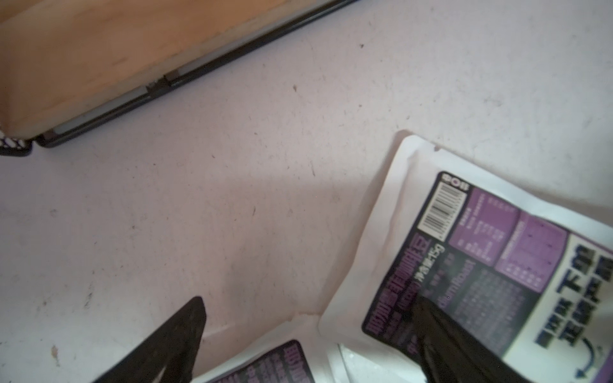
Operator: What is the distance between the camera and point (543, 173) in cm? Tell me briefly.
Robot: Maybe 9.7cm.
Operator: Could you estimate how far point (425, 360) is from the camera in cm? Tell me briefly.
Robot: 8.7cm, roughly.
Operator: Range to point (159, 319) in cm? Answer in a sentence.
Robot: I'd say 11.0cm.
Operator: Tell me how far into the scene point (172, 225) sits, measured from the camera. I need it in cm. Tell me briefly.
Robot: Maybe 10.7cm.
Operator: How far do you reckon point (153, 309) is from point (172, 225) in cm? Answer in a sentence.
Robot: I'd say 4.2cm.
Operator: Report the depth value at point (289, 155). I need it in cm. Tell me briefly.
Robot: Estimated at 10.3cm.
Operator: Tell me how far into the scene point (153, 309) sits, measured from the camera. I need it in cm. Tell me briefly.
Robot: About 11.0cm.
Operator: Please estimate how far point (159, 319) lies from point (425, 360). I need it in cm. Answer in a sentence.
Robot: That's roughly 12.6cm.
